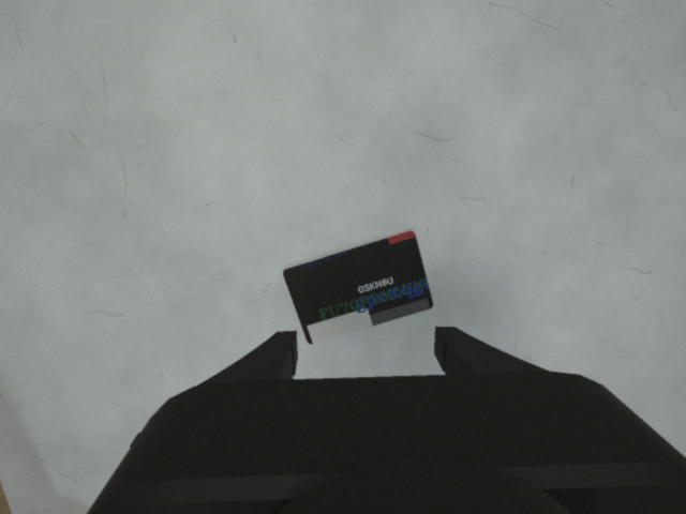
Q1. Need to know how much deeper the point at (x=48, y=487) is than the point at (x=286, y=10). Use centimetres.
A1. 6.9

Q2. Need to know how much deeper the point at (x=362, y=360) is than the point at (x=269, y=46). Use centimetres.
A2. 5.1

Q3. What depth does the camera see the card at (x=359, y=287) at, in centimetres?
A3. 25.5

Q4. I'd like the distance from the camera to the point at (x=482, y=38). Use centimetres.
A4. 22.2

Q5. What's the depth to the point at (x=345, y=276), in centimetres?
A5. 25.3

